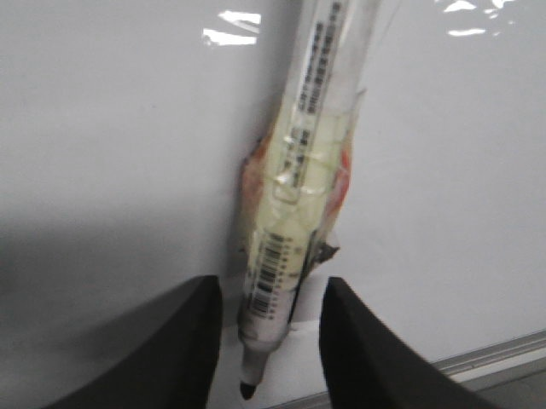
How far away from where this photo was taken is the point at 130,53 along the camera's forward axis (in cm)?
9.9

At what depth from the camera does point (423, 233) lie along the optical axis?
14.1cm

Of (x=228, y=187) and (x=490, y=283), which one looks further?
(x=490, y=283)

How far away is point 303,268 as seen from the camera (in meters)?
0.105

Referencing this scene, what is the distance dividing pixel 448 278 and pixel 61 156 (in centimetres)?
13.0

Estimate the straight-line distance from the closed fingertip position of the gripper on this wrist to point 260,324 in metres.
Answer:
0.008

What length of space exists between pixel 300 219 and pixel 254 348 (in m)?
0.039

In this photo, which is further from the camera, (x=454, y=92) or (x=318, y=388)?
(x=318, y=388)

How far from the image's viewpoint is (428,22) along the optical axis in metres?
0.111

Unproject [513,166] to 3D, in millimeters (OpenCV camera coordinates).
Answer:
(78, -7, 138)

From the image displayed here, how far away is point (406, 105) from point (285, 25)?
42 mm

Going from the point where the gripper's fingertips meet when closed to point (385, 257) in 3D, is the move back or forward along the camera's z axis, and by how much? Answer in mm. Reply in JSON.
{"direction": "forward", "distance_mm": 25}

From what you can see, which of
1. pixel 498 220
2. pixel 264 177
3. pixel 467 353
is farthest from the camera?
pixel 467 353

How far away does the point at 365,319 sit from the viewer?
0.090 m

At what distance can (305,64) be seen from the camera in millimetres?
87

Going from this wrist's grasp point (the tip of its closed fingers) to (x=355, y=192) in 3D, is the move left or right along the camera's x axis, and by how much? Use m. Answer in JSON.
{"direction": "right", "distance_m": 0.025}

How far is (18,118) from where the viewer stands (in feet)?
0.324

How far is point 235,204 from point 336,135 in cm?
4.0

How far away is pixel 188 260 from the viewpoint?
124 mm

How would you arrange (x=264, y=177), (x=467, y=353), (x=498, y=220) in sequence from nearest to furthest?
(x=264, y=177), (x=498, y=220), (x=467, y=353)

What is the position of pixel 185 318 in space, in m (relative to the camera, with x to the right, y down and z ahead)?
(-0.018, 0.027, 0.089)

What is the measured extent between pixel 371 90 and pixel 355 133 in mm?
12

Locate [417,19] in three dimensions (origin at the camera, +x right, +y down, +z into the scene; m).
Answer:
(0.037, -0.044, 0.110)

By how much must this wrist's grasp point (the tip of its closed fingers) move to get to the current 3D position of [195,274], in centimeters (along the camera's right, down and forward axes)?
(-2.3, -0.7, 1.0)

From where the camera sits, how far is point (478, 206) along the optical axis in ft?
0.463

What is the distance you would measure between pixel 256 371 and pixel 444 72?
0.099 meters

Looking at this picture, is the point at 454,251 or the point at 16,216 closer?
the point at 16,216
